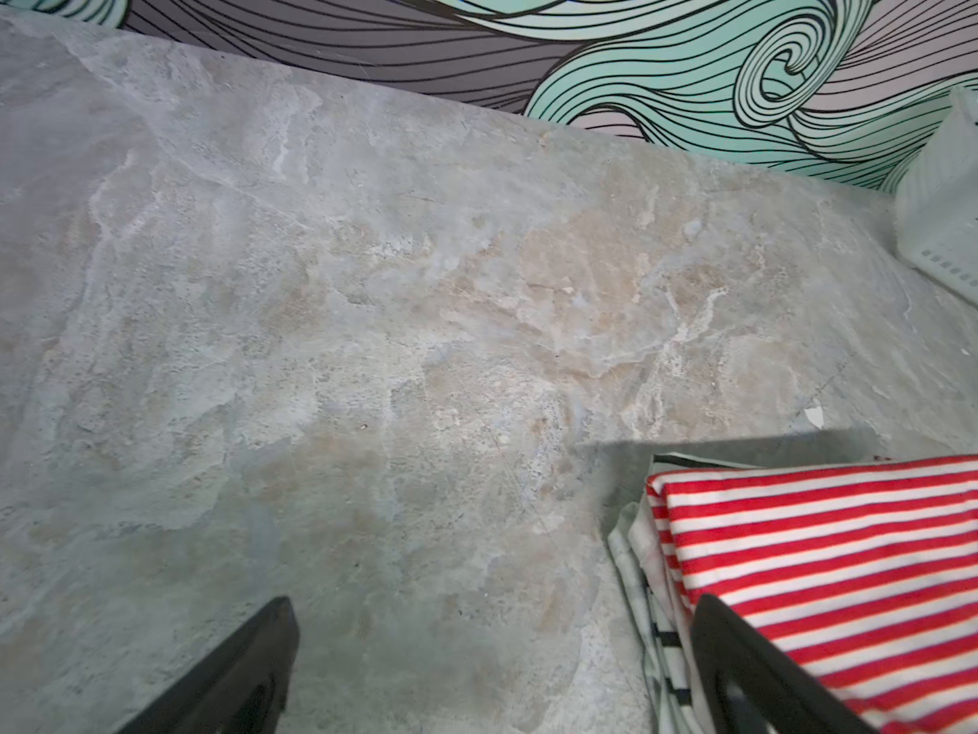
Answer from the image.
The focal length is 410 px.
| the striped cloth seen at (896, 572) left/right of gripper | Right. |
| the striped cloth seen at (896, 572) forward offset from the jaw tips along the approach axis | 6.9 centimeters. |
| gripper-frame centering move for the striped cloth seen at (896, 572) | 18.8 centimeters right, 7.5 centimeters down. |
